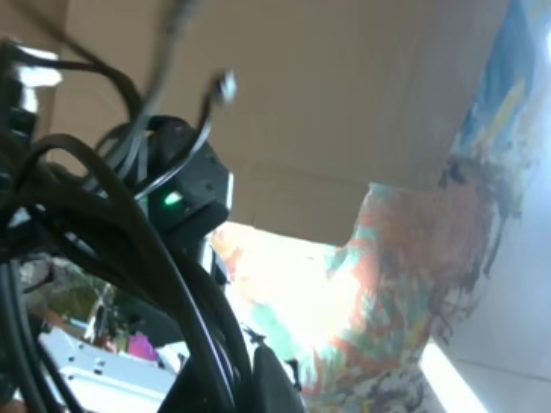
The photo places the spot at pixel x=173, y=162 at a depth of 0.9 ft.
distance from the spot at pixel x=547, y=381 to the spot at pixel x=173, y=162 is roughly 9.3 ft
The depth of the spot at pixel x=52, y=300 is 7.7 ft.
From where the picture was taken, the spot at pixel x=466, y=61 is about 3.1 ft away.
The estimated depth of the spot at pixel x=188, y=61 from the camera is 2.9 ft.
From the spot at pixel x=492, y=280 to the spot at pixel x=466, y=61 it is 7.0 ft.
